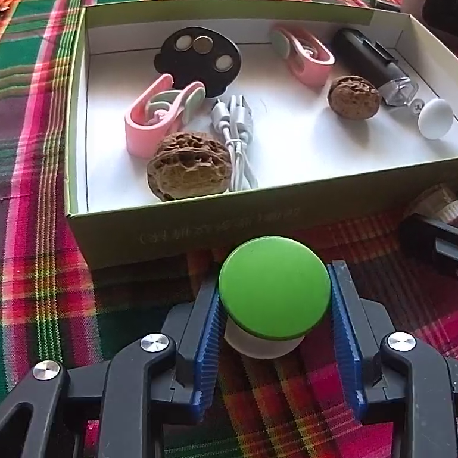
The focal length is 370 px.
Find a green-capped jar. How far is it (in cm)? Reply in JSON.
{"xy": [274, 286], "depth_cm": 10.3}
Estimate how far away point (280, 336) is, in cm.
9.4
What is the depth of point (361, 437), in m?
0.103
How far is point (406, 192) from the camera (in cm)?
15.8
